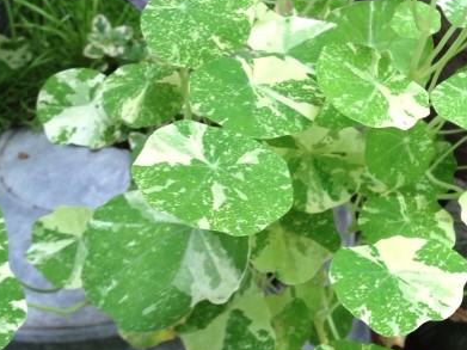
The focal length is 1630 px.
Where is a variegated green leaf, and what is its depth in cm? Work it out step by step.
Position in the image: (155, 264)
Endpoints: (85, 255), (240, 277)
Size in pixels = sqrt((240 - 85)^2 + (277 - 255)^2) = 157 px
Real size ≈ 7.5 cm
Depth = focal length * real size / size in pixels = 1630 * 7.5 / 157 = 77.9 cm
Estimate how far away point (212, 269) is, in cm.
77.6
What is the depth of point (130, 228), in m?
0.78
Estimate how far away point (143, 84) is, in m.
0.82
